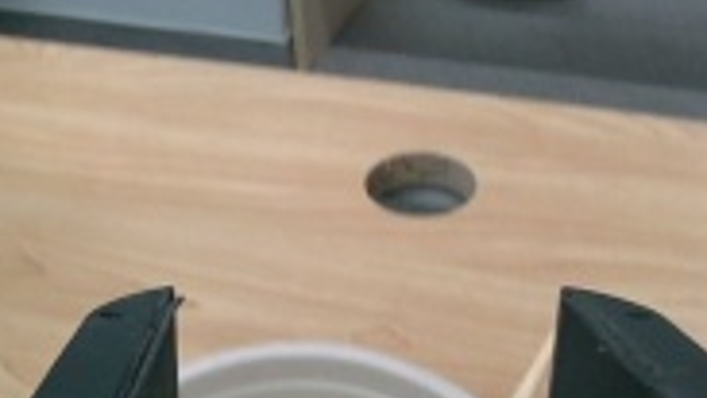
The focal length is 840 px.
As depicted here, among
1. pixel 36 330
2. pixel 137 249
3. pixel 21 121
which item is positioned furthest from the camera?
pixel 21 121

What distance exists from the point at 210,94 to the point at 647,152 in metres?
0.225

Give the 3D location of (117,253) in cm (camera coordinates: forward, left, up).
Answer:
(35.7, 10.2, -2.3)

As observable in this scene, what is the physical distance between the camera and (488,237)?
35.9 centimetres

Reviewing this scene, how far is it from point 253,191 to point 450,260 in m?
0.100

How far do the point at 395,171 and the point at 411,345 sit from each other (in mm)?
121

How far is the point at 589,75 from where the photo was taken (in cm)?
168.9

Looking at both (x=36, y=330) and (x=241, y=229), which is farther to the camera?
(x=241, y=229)

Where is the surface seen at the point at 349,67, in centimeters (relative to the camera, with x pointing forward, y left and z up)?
(174.6, 1.1, 26.1)

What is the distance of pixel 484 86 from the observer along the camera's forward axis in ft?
5.473

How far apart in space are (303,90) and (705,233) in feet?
0.705

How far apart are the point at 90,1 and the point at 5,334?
1589 mm

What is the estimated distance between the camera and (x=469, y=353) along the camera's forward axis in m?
0.305

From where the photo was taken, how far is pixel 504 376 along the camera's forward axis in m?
0.296

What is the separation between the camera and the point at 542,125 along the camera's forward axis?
428 mm

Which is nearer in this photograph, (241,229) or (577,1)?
(241,229)

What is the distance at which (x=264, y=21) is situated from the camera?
5.518ft

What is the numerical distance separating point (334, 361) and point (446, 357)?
0.237 feet

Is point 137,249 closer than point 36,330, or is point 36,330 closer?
point 36,330

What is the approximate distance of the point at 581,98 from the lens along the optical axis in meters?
1.620

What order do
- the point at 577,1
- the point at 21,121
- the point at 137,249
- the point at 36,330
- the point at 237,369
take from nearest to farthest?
the point at 237,369, the point at 36,330, the point at 137,249, the point at 21,121, the point at 577,1

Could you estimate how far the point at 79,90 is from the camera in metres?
0.475

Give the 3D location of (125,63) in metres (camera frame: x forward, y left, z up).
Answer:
(0.498, 0.135, 0.079)
